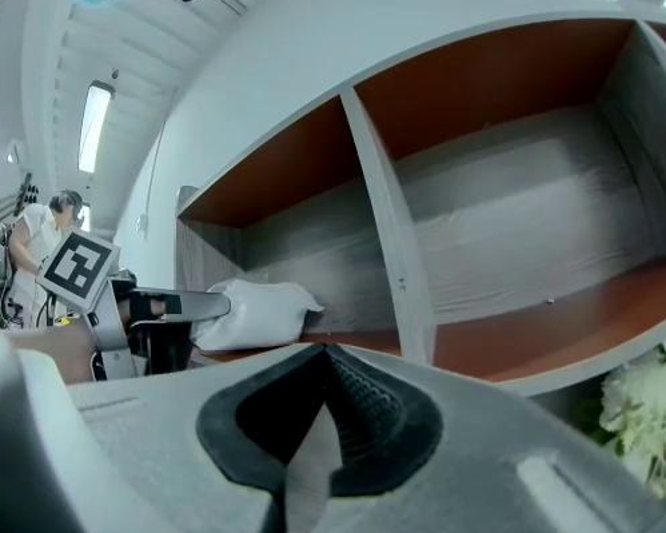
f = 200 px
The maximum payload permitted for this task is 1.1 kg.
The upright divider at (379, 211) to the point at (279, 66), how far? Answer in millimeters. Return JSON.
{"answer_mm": 530}

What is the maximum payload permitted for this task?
1.1 kg

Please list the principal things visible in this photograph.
Shelving unit, white bag, grippers, patterned marker cube, person, ceiling light, white flowers

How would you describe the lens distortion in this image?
The image shows strong wide-angle distortion, with the straight edges of the shelving appearing curved.

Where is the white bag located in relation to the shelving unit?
The white bag is in the left compartment of the shelving unit.

